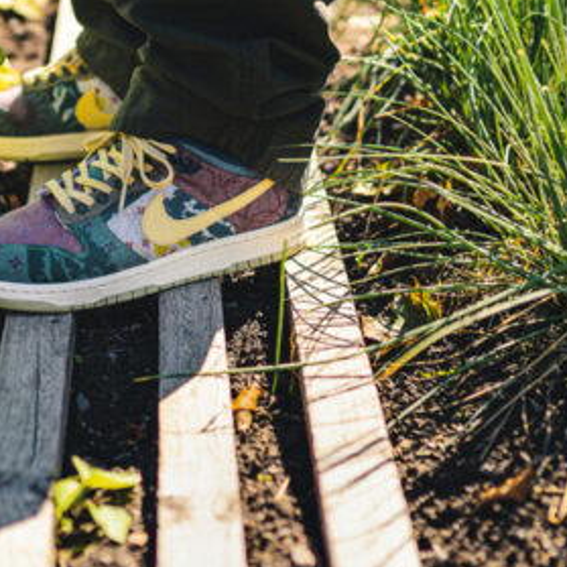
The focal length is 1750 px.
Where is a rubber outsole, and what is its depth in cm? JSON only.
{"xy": [141, 273], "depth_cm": 141.0}
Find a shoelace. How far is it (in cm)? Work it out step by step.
Location: (112, 165)
Edges: (49, 192), (173, 147)
Span in pixels = √((173 - 49)² + (192 - 147)²) = 132 px
Physical span ≈ 10.9 cm
Depth = focal length · physical span / span in pixels = 1750 · 10.9 / 132 = 144.5 cm
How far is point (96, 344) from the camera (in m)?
1.380
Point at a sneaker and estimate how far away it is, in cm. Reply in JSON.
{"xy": [124, 230], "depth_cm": 142.0}
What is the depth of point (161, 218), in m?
1.420
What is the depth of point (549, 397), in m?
1.275
